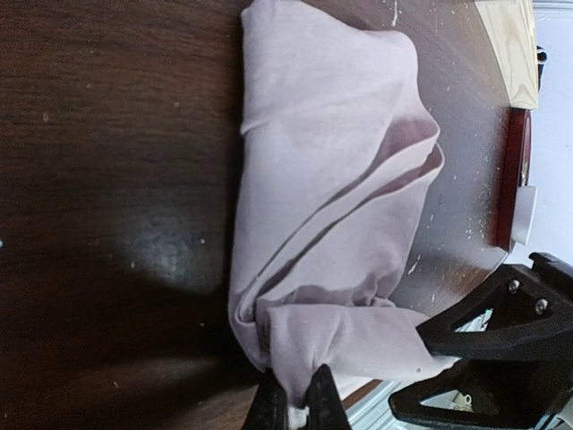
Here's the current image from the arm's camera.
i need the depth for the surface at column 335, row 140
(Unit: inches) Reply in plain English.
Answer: The depth of the surface at column 335, row 140 is 3.7 in.
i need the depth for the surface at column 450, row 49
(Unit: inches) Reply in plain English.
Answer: The depth of the surface at column 450, row 49 is 6.8 in.
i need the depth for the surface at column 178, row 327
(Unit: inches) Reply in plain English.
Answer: The depth of the surface at column 178, row 327 is 3.1 in.
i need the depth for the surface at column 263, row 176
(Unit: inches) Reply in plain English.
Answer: The depth of the surface at column 263, row 176 is 3.2 in.
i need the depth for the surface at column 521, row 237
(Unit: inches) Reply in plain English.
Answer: The depth of the surface at column 521, row 237 is 16.6 in.
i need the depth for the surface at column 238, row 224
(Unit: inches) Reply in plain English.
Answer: The depth of the surface at column 238, row 224 is 3.2 in.
